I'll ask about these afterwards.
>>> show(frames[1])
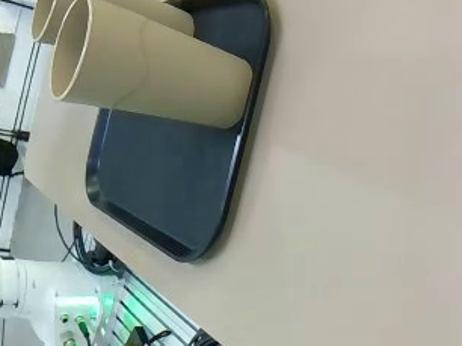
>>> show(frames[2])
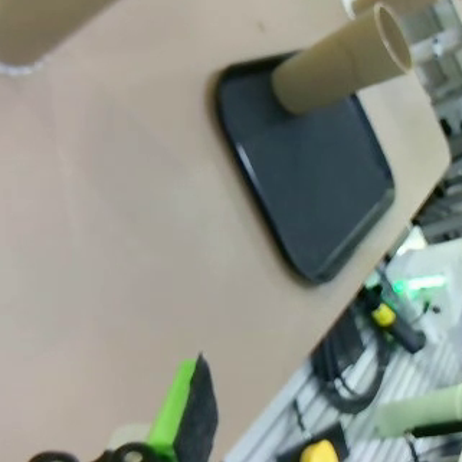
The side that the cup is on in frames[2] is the right.
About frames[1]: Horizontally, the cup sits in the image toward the left.
